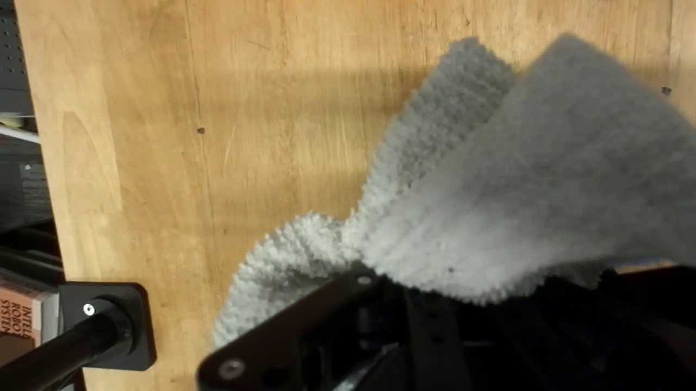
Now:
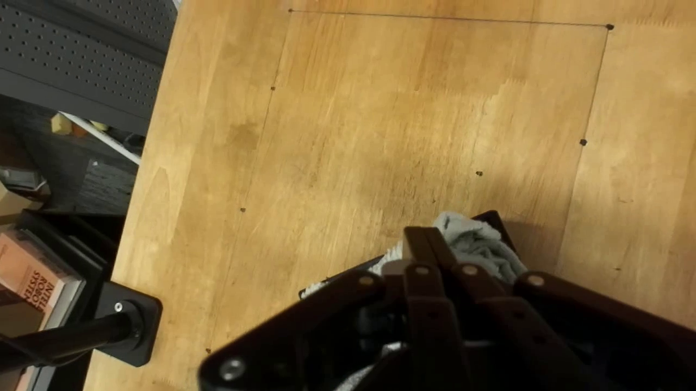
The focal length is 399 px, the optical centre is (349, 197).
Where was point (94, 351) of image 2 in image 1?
[84, 369]
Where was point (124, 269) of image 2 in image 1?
[77, 261]
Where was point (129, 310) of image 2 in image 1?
[104, 309]
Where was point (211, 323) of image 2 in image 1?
[216, 290]
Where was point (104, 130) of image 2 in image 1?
[20, 127]
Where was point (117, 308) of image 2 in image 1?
[88, 311]
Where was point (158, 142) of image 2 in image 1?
[47, 77]
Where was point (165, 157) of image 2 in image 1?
[65, 96]
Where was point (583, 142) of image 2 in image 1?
out of view
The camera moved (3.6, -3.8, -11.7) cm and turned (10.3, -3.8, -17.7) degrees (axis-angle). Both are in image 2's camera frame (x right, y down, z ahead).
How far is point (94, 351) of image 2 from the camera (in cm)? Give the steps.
Same point in image 1: (84, 369)
Lens distortion: small
With the camera's turn undone = (84, 369) rotated by (-10.3, 3.8, 17.7) degrees = (51, 358)
Disparity in x = 51 - 94 = -43 px
Pixels from centre = 51 - 349 = -298 px
Depth = (focal length * move right - pixels from centre * move ahead) / disparity = (399 * 3.6 - (-298) * (-11.7)) / (-43) = (1436.4 - 3486.6) / (-43) = -2050.2 / (-43) = 47.7 cm
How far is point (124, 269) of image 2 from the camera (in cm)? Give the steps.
Same point in image 1: (77, 261)
Lens distortion: small
With the camera's turn undone = (77, 261) rotated by (-10.3, 3.8, 17.7) degrees = (90, 250)
Disparity in x = 90 - 124 = -34 px
Pixels from centre = 90 - 349 = -259 px
Depth = (focal length * move right - pixels from centre * move ahead) / disparity = (399 * 3.6 - (-259) * (-11.7)) / (-34) = (1436.4 - 3030.3) / (-34) = -1593.9 / (-34) = 46.9 cm
